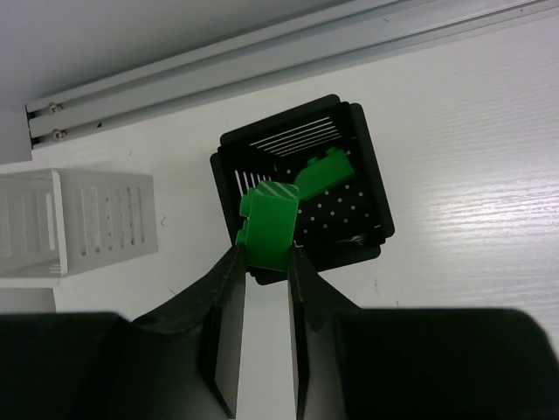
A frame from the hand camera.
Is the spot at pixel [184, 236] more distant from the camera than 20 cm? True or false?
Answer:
true
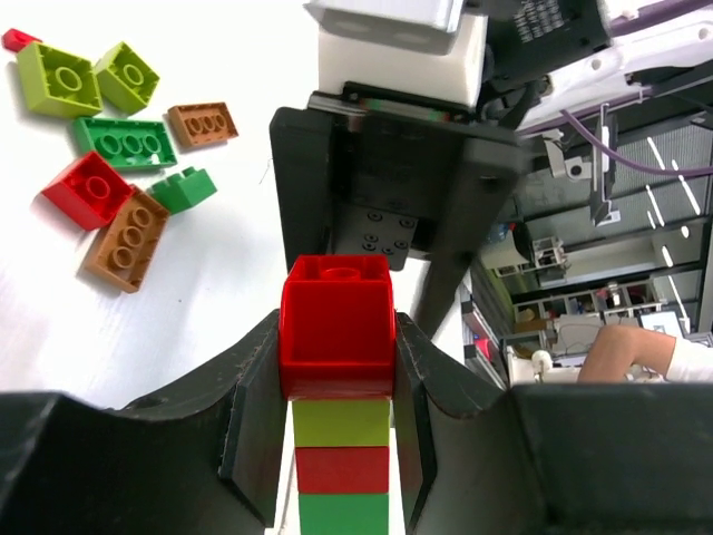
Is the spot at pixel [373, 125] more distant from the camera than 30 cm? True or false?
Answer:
false
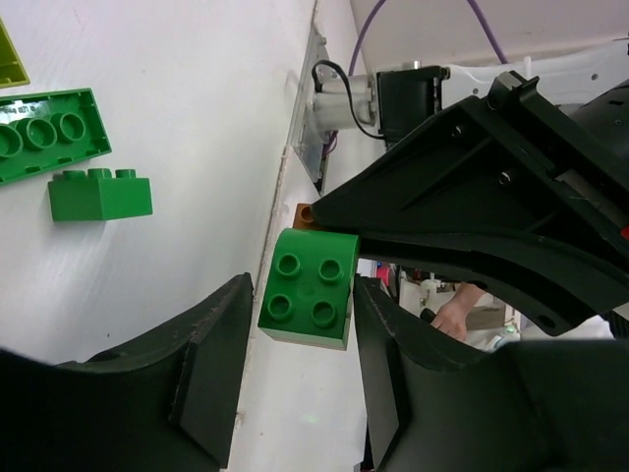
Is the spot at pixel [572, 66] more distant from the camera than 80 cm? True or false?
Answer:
false
